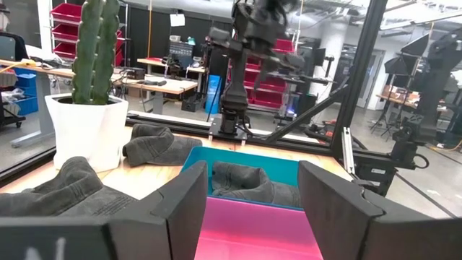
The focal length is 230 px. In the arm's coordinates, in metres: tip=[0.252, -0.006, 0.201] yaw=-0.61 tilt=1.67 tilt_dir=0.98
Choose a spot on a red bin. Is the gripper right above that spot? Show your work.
Red bin: at (260, 231)
Spot straight below the gripper: below the image
Offset right in the image: about 0.062 m
Offset up in the image: about 0.208 m
Image right, in the arm's axes = (cos(yaw), sin(yaw)) = (cos(-0.61), sin(-0.61)) = (0.820, -0.573)
Image up, in the arm's axes = (-sin(yaw), cos(yaw)) = (0.573, 0.820)
Move = offset right * image right + offset up * image up = 0.062 * (0.820, -0.573) + 0.208 * (0.573, 0.820) = (0.170, 0.135) m
Goal = tip + move = (0.252, -0.006) + (0.170, 0.135) = (0.422, 0.129) m
Length of the move = sqrt(0.170^2 + 0.135^2) = 0.217 m
Lined up (within 0.02 m)? 0.217 >= 0.02, so no
